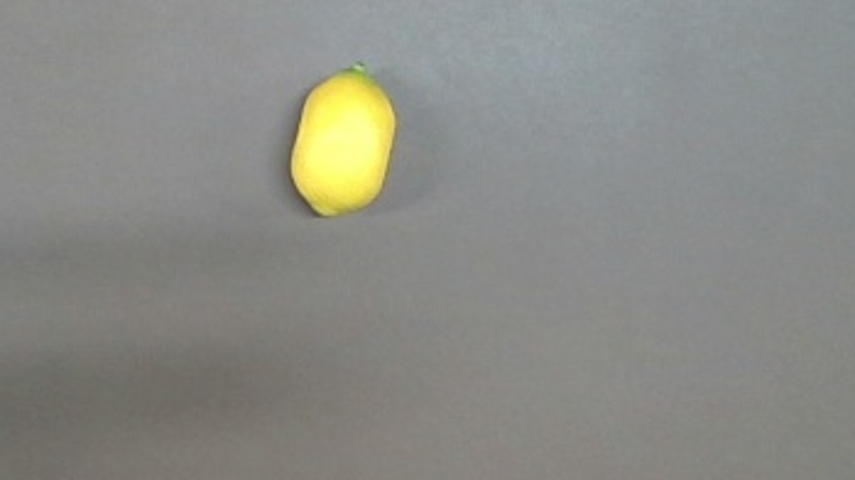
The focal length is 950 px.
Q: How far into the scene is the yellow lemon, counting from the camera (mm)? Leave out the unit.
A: 555
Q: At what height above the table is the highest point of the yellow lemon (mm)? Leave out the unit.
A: 55
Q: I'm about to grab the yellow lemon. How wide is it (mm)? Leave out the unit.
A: 54
